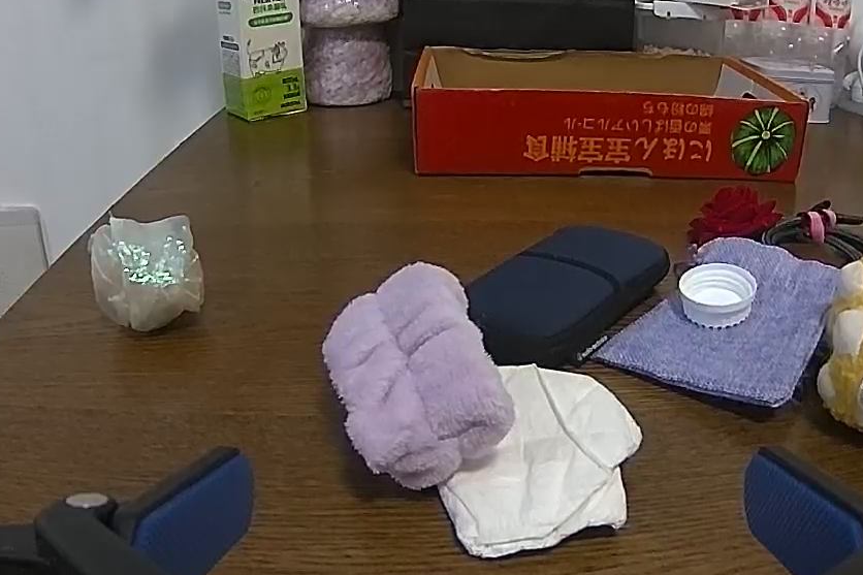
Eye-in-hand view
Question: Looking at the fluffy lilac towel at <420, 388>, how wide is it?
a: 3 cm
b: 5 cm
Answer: b

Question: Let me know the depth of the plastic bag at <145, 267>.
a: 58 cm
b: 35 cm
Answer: b

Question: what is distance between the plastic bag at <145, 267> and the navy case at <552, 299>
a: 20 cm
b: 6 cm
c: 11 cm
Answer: a

